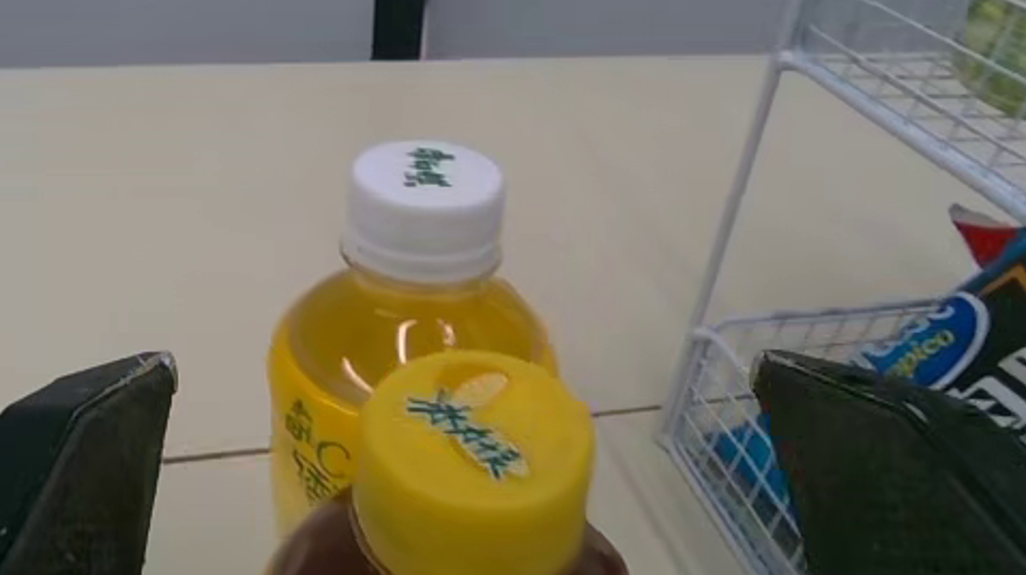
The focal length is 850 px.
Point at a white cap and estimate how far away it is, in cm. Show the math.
Pixel: (423, 213)
Edge pixels: (348, 212), (503, 212)
Apparent size = 503 − 348 = 155 px
Physical size ≈ 2.9 cm
Distance from the camera = focal length × physical size ÷ apparent size = 850 × 2.9 ÷ 155 = 15.9 cm
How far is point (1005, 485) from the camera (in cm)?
6.5
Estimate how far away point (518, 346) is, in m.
0.162
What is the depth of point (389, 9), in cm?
73.3
